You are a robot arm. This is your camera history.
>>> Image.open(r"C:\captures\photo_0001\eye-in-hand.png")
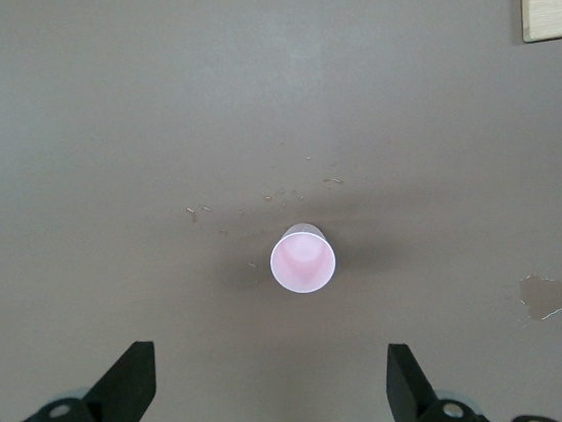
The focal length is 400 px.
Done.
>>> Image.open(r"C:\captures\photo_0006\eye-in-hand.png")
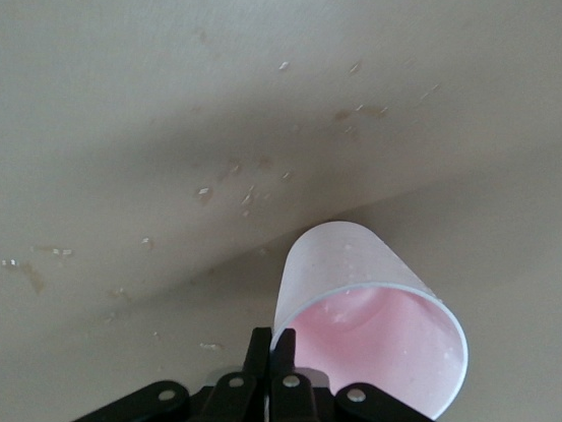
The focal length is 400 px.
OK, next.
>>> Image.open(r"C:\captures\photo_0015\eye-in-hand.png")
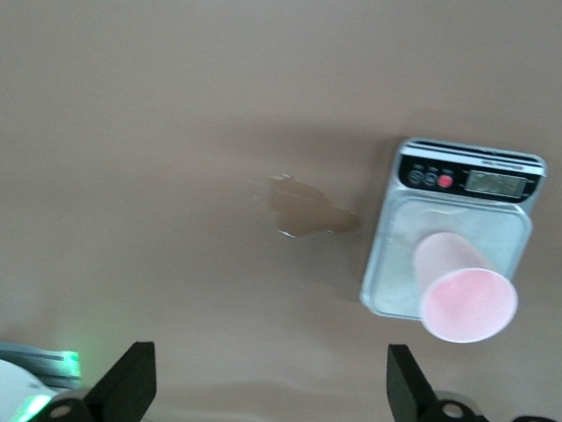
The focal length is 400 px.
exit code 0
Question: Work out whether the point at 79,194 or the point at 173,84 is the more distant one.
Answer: point at 79,194

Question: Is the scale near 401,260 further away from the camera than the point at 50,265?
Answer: no

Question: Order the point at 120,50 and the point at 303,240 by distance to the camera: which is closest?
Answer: point at 120,50

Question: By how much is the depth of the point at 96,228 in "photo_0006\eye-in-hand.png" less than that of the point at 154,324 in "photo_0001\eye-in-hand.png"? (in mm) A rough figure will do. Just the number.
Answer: 373

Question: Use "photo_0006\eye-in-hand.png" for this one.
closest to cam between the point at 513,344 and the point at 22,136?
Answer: point at 22,136

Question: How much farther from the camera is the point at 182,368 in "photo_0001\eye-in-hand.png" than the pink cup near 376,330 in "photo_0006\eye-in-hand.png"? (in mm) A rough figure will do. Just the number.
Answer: 387

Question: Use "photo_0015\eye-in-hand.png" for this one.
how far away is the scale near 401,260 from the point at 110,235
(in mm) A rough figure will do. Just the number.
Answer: 324

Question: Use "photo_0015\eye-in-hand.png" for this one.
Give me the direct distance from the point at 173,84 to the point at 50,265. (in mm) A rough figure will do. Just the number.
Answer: 274

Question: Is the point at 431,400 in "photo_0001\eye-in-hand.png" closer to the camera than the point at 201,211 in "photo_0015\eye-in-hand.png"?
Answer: yes

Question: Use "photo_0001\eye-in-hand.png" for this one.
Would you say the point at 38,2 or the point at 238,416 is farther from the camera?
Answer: point at 238,416

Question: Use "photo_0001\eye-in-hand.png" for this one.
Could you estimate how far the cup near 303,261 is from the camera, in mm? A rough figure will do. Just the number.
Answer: 544

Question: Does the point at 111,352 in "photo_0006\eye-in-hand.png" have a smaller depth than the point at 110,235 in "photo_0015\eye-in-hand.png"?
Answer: yes

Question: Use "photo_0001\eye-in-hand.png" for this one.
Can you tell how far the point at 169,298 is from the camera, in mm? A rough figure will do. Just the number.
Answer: 573

